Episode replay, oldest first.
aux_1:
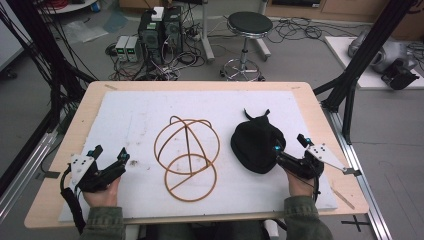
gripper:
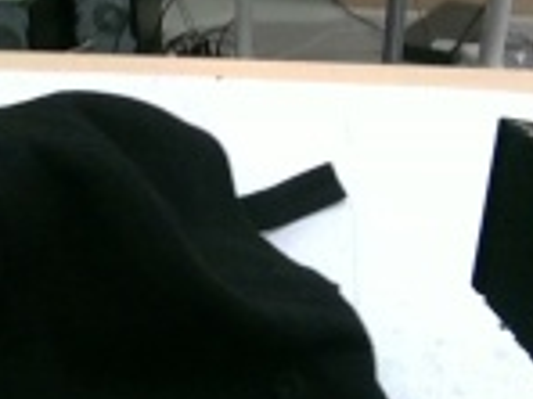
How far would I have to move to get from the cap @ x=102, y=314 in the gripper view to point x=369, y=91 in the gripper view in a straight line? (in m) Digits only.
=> 0.306
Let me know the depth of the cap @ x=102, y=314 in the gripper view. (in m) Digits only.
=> 0.157
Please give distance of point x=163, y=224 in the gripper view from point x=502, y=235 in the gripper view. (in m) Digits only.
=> 0.070
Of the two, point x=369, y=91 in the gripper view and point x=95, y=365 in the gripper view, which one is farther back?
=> point x=369, y=91 in the gripper view
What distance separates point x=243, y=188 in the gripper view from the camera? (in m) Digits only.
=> 0.348
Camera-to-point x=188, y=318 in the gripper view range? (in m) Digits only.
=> 0.162
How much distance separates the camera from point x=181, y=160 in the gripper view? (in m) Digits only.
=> 0.204
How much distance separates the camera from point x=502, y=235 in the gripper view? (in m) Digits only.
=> 0.105
